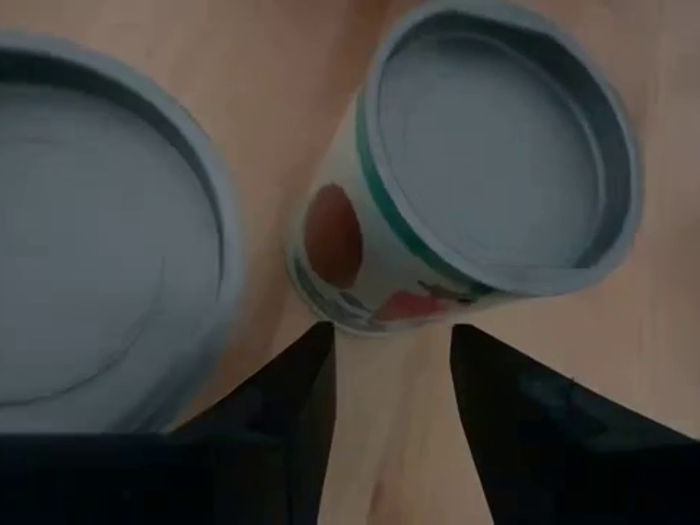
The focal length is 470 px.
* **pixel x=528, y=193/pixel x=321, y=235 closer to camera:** Pixel x=528, y=193.
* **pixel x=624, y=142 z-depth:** 9.2 centimeters.
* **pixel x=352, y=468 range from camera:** 15.2 centimeters.
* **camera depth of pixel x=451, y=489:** 16.0 centimeters.
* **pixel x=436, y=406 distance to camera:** 16.5 centimeters.
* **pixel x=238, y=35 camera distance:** 17.7 centimeters.
